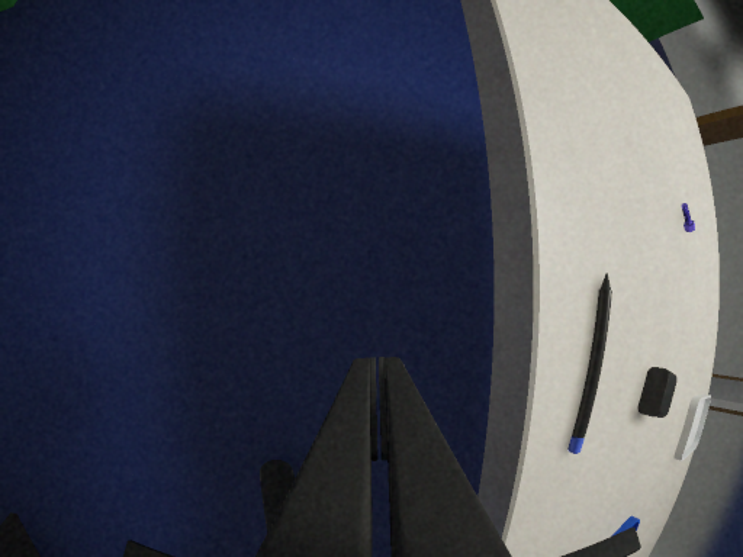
<question>Range to the pen at pixel [592, 367]? No need to be exact. Spell it out.</question>
<answer>Fourteen centimetres.</answer>
<question>Figure out the distance from the fingertips to the charger at pixel [658, 392]. No need to be exact. Spell it out.</question>
<answer>Twenty-three centimetres.</answer>
<question>Checking alignment with the bolt at pixel [687, 222]: does the arm go left or right?</question>
<answer>Right.</answer>
<question>Align with the pen at pixel [592, 367]: left or right?</question>
<answer>Right.</answer>
<question>How far in front of the end effector tip, along its axis, is the spot at [573, 177]? No need to be exact. Spell it out.</question>
<answer>Eight centimetres.</answer>
<question>How far are the pincers' tips from the spot at [647, 316]? No need to be exact. Spell it out.</question>
<answer>Twenty-two centimetres.</answer>
<question>What's the z-distance of the bolt at pixel [687, 222] from the camera? No need to be exact. Spell it out.</question>
<answer>Twenty-two centimetres.</answer>
